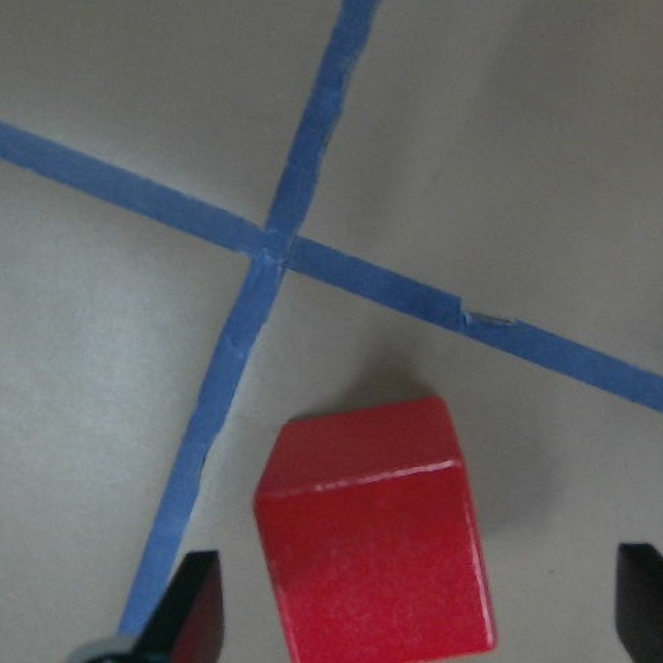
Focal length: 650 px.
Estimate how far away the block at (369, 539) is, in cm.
14.6
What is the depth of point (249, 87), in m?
0.173
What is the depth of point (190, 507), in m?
0.198
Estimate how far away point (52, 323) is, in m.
0.187
